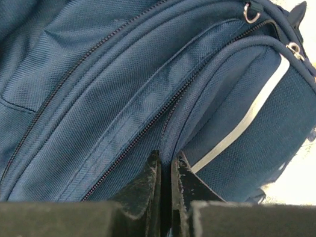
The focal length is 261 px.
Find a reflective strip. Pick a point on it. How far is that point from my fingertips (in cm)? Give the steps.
Where the fingertips would meet: at (166, 155), depth ≈ 14.9 cm
Reflective strip: at (247, 120), depth ≈ 15.0 cm
Ahead = object depth - fingertip depth = 15.0 - 14.9 = 0.1 cm
Right of the fingertips ≈ 4.7 cm
Down from the fingertips ≈ -2.0 cm
Distance = sqrt(ahead^2 + right^2 + down^2) = sqrt(0.1^2 + 4.7^2 + (-2.0)^2) = 5.1 cm
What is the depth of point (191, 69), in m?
0.128
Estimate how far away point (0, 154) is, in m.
0.160
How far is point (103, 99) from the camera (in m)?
0.130
